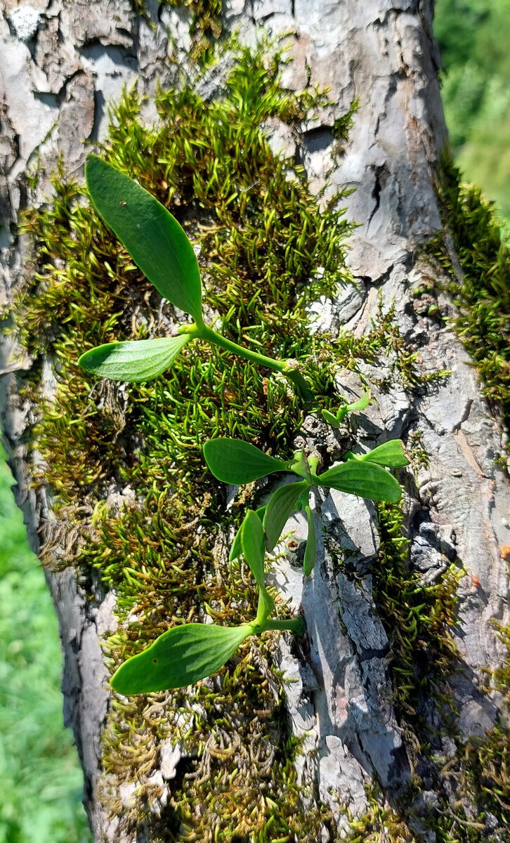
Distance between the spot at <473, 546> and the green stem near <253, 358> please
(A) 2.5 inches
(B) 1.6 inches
A
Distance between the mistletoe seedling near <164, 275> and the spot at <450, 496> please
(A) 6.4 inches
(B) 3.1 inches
B
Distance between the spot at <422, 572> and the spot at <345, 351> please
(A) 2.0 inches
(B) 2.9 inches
A
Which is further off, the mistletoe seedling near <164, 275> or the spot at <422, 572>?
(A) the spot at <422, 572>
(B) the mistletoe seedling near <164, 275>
A
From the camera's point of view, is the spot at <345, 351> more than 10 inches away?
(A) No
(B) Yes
A
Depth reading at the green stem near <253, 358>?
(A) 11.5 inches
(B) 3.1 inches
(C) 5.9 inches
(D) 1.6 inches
C
